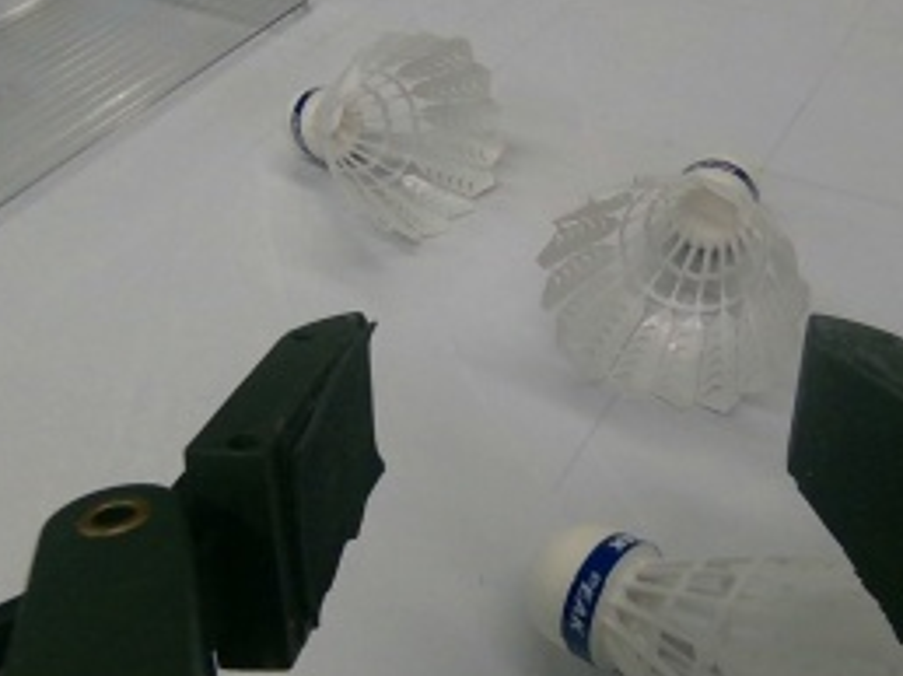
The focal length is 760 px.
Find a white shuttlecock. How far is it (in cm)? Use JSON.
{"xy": [397, 127], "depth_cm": 26.9}
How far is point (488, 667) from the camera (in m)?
0.159
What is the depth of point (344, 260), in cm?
24.7
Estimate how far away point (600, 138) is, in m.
0.276
